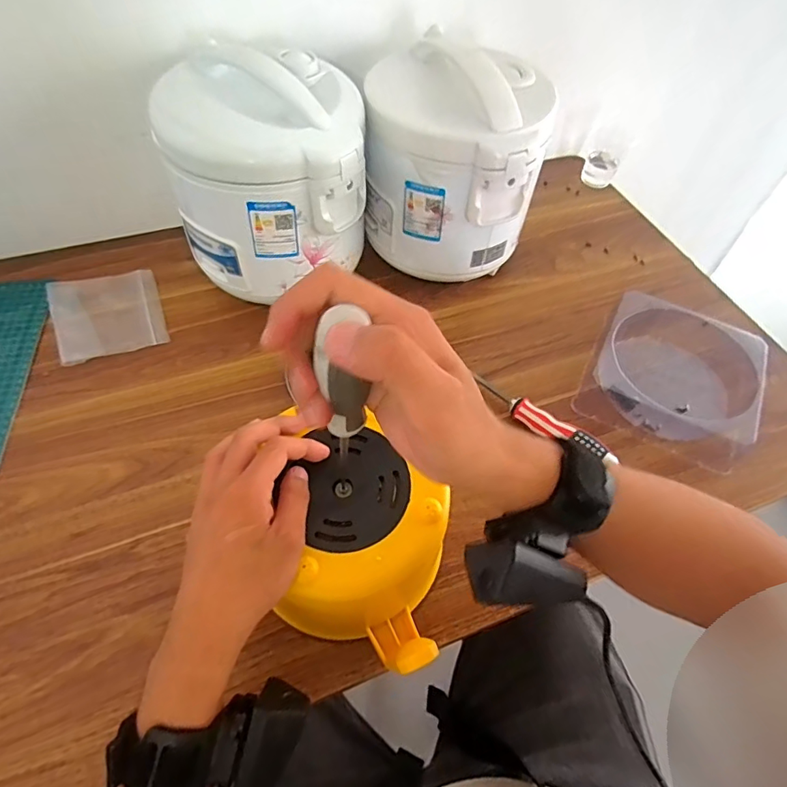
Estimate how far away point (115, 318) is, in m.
0.565
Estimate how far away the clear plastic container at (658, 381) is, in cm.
53.9
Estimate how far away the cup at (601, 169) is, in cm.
78.3
